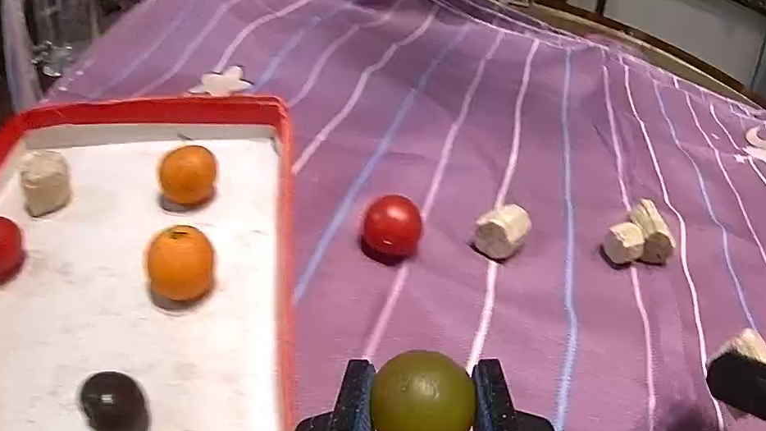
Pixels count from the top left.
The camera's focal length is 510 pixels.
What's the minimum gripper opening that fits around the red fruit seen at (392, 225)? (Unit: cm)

2.9

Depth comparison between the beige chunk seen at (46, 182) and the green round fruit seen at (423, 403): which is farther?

beige chunk

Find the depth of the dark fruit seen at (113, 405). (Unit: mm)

147

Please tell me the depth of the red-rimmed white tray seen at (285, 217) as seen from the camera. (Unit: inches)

9.0

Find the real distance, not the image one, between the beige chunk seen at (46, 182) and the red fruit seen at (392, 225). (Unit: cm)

19.9

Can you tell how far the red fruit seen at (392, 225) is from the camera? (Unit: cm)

24.6

